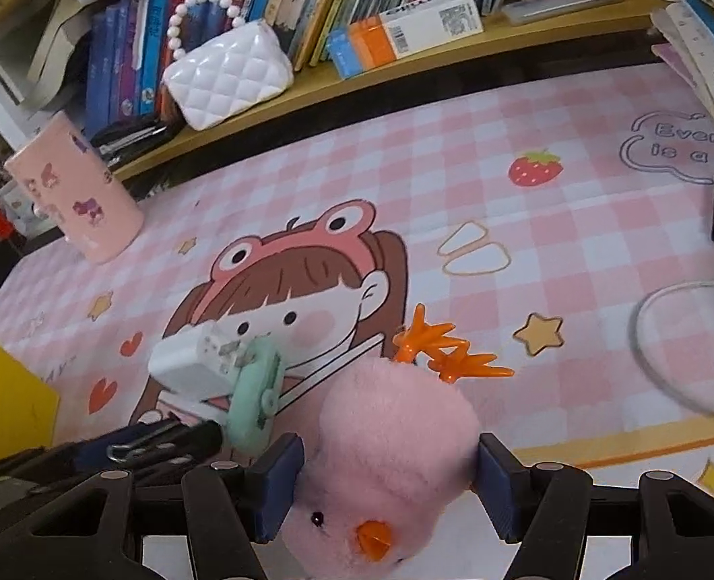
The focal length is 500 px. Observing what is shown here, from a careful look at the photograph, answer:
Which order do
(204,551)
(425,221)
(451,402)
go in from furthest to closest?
(425,221) > (451,402) > (204,551)

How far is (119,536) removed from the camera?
0.064m

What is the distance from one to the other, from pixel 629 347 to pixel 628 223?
86mm

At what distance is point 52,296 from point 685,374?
0.614m

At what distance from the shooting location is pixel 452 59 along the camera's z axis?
0.426m

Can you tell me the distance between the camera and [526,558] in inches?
2.39

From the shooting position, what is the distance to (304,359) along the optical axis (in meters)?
0.290

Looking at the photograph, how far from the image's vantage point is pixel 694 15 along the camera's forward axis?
0.261 meters

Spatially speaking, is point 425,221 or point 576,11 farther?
point 576,11

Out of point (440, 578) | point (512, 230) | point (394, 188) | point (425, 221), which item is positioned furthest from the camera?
point (394, 188)

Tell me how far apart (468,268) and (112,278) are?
364 mm

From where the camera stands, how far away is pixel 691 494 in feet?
0.229

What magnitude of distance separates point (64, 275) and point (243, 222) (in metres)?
0.289

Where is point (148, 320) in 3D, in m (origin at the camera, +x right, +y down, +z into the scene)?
(-0.171, 0.023, 0.389)

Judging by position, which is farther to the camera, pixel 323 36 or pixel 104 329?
pixel 323 36

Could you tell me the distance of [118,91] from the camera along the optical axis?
1.851 ft

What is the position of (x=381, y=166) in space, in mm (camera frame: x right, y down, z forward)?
(19, -100, 399)

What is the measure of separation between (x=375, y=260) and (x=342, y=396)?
19.6 cm

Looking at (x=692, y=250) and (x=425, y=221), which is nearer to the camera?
(x=692, y=250)

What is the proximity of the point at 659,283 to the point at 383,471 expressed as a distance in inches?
7.44

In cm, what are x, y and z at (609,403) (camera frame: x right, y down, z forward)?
(11.1, 4.9, 19.8)

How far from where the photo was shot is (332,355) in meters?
0.284

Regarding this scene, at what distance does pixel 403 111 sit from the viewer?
453 mm
